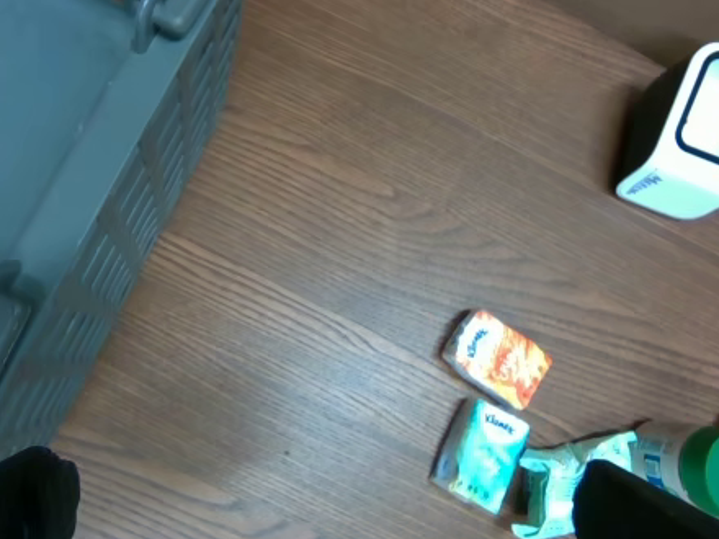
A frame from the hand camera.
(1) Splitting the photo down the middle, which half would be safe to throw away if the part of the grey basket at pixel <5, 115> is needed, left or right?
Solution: right
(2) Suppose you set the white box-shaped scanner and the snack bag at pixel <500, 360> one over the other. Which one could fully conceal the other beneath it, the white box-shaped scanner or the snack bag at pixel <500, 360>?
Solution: the white box-shaped scanner
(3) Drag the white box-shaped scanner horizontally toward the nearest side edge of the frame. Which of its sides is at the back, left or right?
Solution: left
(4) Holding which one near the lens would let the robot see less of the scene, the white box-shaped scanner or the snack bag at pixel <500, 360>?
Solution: the white box-shaped scanner
